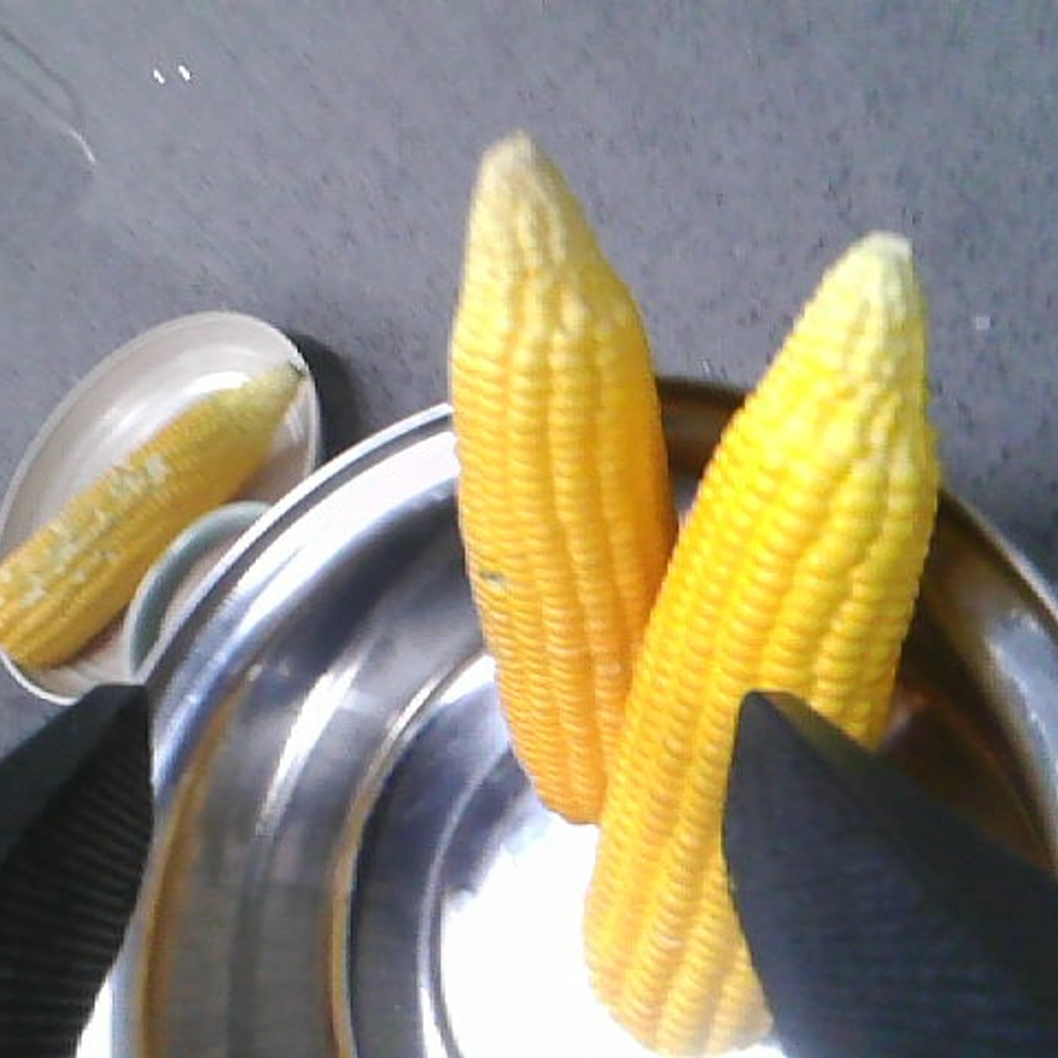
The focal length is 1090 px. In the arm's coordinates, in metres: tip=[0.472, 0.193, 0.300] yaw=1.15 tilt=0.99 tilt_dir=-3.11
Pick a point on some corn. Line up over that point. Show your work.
Corn: pixel (787, 594)
Going straight down, the gripper lands at: (909, 953)
Offset right in the image: about 0.022 m, ignoring height (the point only appears left of the landing spot because of the viewpoint)
Offset up in the image: about 0.042 m
Image right, in the arm's axes = (cos(yaw), sin(yaw)) = (cos(1.15), sin(1.15)) = (0.408, 0.913)
Image up, in the arm's axes = (-sin(yaw), cos(yaw)) = (-0.913, 0.408)
Move = offset right * image right + offset up * image up = 0.022 * (0.408, 0.913) + 0.042 * (-0.913, 0.408) = (-0.029, 0.037) m
New position = tip + move = (0.472, 0.193) + (-0.029, 0.037) = (0.443, 0.230) m
Length of the move = sqrt((-0.029)^2 + 0.037^2) = 0.047 m
Lined up before the move (within 0.02 m)? 0.047 >= 0.02, so no
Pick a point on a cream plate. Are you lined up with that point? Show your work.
Cream plate: pixel (190, 358)
Going straight down, the gripper lands at: (909, 953)
Offset right in the image: about -0.280 m
Offset up in the image: about 0.279 m
Image right, in the arm's axes = (cos(yaw), sin(yaw)) = (cos(1.15), sin(1.15)) = (0.408, 0.913)
Image up, in the arm's axes = (-sin(yaw), cos(yaw)) = (-0.913, 0.408)
Move = offset right * image right + offset up * image up = -0.280 * (0.408, 0.913) + 0.279 * (-0.913, 0.408) = (-0.369, -0.142) m
New position = tip + move = (0.472, 0.193) + (-0.369, -0.142) = (0.103, 0.051) m
Length of the move = sqrt((-0.369)^2 + (-0.142)^2) = 0.395 m
Lined up (within 0.02 m)? 0.395 >= 0.02, so no
